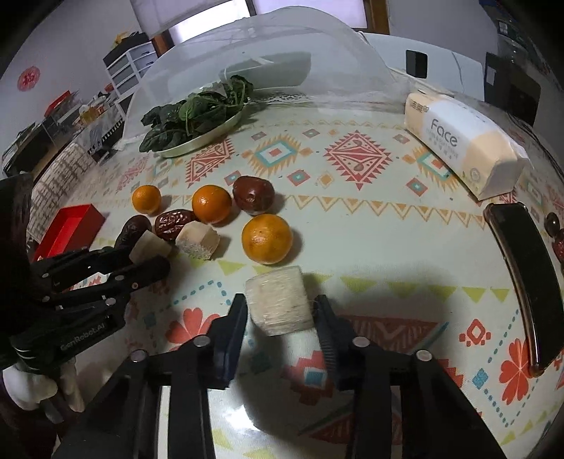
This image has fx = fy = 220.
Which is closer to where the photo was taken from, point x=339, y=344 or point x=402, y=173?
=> Point x=339, y=344 sits closer.
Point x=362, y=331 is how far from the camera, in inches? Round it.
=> Estimated at 4 in.
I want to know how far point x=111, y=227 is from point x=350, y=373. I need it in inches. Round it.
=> They're about 12 in apart.
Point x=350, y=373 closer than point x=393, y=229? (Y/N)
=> Y
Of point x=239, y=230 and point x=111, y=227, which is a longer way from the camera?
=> I'd go with point x=111, y=227.
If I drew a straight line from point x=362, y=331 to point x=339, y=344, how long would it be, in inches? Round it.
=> About 2 in.
